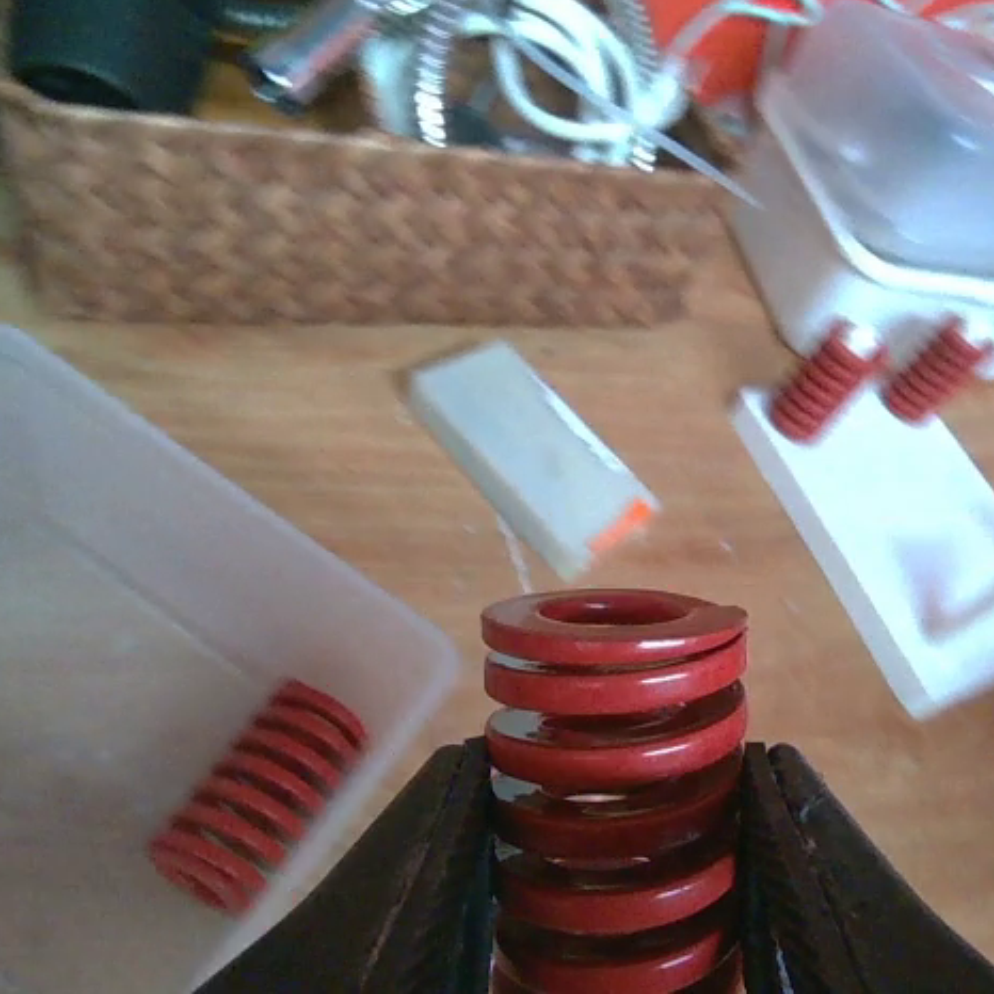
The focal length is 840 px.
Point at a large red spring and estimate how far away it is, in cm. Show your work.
Location: (615, 743)
Endpoints: (495, 791), (734, 791)
Apparent size = 734 − 495 = 239 px
Real size ≈ 2.5 cm
Distance from the camera = focal length × real size / apparent size = 840 × 2.5 / 239 = 8.8 cm
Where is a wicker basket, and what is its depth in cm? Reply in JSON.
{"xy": [161, 216], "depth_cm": 26.5}
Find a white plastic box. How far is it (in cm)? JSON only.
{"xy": [114, 604], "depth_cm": 24.1}
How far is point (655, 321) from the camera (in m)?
0.388
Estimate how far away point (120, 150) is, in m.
0.244
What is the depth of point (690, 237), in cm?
35.2
